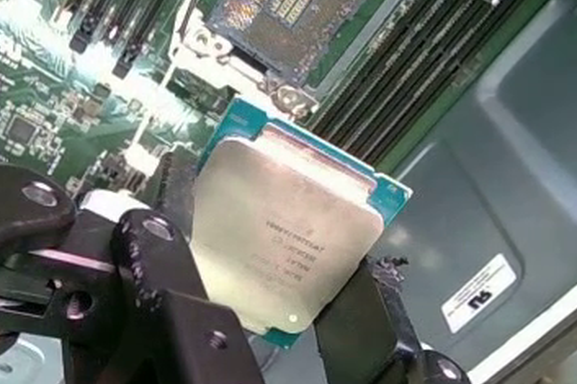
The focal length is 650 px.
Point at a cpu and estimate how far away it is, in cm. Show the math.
Position in the image: (286, 239)
Edge pixels: (193, 182), (353, 273)
Span in pixels = sqrt((353 - 193)^2 + (273 - 182)^2) = 184 px
Physical span ≈ 4.4 cm
Distance = focal length * physical span / span in pixels = 650 * 4.4 / 184 = 15.5 cm
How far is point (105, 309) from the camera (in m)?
0.110
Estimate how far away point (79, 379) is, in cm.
11.5
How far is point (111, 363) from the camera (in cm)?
10.4
